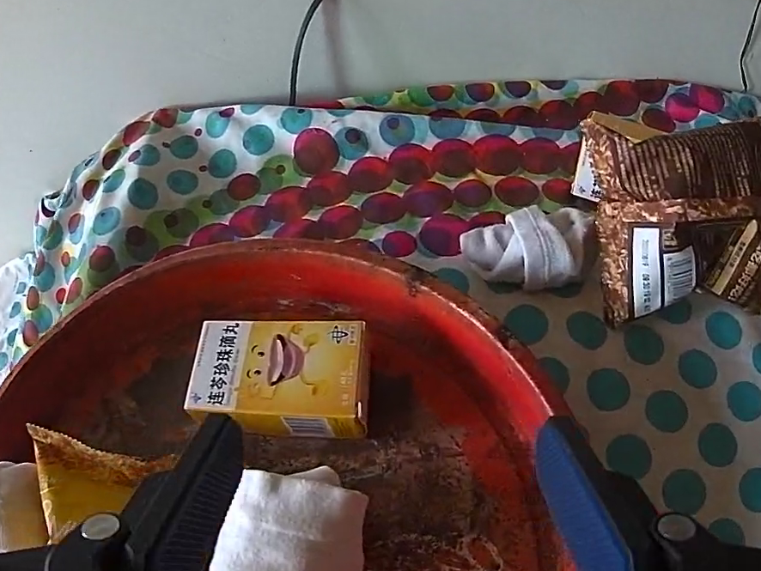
<question>Which horizontal direction does the yellow box seen at (282, 381) take toward the yellow snack bag seen at (88, 476) in this image, right or left?</question>
<answer>left</answer>
<question>Which direction, right or left, gets the yellow snack bag seen at (88, 476) over to the round red tray seen at (466, 312)?</question>
<answer>right</answer>
<question>In the picture, would the yellow box seen at (282, 381) be moved right or left to get to the white sock?</question>
<answer>right</answer>
<question>Compared with the yellow snack bag seen at (88, 476), is the yellow box seen at (282, 381) down or up in the picture?</question>
<answer>up</answer>
<question>The yellow snack bag seen at (88, 476) remains still. In the picture, must the white sock travel down or up to get to it?</question>
<answer>down</answer>
